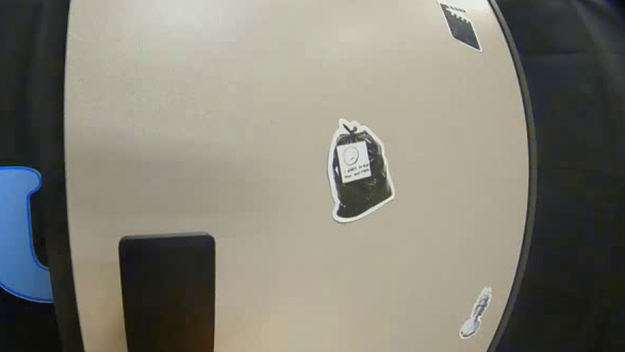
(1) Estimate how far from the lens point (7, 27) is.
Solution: Looks like 42.8 centimetres.
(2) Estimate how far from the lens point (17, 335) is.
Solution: Looks like 39.6 centimetres.
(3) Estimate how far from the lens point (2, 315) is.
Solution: Looks like 38.5 centimetres.
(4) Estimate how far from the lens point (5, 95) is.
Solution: Looks like 42.8 centimetres.
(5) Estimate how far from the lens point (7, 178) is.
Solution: Looks like 40.8 centimetres.
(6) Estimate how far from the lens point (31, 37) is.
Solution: Looks like 45.8 centimetres.
